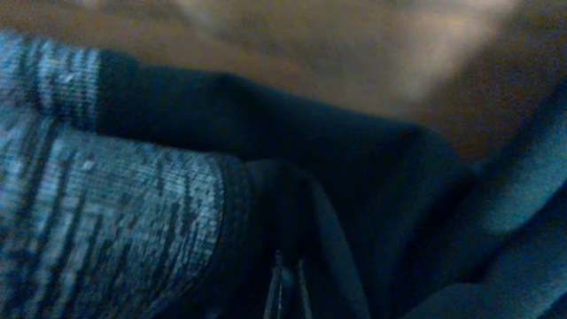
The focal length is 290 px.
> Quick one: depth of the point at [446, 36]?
~3.2 in
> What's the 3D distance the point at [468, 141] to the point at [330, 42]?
~2.1 in
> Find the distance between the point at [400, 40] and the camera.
~3.2 in
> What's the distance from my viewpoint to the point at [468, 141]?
~3.5 in
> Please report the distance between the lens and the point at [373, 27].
~3.1 in
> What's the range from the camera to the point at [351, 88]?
~3.3 in
